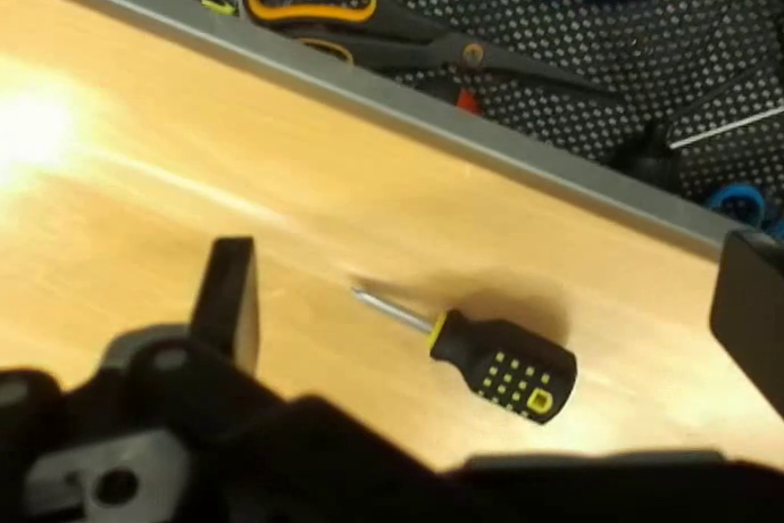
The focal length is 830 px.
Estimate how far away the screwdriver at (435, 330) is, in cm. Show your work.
Actual size ≈ 10.0 cm
Edges: (353, 290), (569, 395)
Size in the image = √((569 − 353)² + (395 − 290)²) = 240 px
Depth = focal length × actual size / size in the image = 830 × 10.0 / 240 = 34.6 cm
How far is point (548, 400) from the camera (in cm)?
33.3
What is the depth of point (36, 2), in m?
0.32
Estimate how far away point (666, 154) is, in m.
0.42
